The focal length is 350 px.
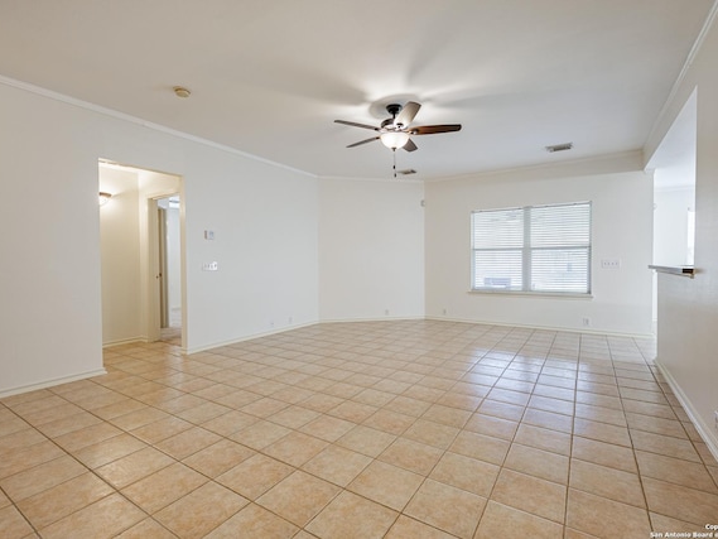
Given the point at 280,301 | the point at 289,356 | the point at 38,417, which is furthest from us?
the point at 280,301

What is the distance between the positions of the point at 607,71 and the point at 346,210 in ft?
15.0

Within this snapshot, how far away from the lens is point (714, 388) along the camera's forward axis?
226 centimetres

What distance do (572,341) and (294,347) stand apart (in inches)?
164

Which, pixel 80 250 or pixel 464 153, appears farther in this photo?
pixel 464 153

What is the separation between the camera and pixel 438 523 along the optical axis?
1655 millimetres

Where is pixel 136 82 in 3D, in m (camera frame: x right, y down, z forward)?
(-2.03, -1.71, 3.13)

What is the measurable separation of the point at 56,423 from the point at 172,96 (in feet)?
9.99

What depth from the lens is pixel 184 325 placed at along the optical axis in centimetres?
459

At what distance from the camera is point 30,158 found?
323 cm

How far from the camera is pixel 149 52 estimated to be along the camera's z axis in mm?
2672

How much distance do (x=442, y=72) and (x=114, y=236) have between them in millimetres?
5127

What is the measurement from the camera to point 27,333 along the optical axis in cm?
320

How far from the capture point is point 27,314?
3206 mm

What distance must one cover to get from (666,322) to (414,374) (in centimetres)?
263

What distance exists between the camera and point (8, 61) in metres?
2.79

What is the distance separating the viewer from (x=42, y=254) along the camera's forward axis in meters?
3.31

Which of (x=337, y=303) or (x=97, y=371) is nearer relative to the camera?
(x=97, y=371)

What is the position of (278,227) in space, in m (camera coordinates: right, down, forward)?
(-1.40, -0.72, 5.93)

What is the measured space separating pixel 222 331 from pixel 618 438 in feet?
15.1

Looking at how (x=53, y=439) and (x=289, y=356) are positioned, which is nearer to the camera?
(x=53, y=439)

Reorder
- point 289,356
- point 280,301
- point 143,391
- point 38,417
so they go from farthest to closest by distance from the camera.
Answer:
point 280,301 → point 289,356 → point 143,391 → point 38,417

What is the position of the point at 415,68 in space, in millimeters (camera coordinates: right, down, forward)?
(475, -1693, 2921)
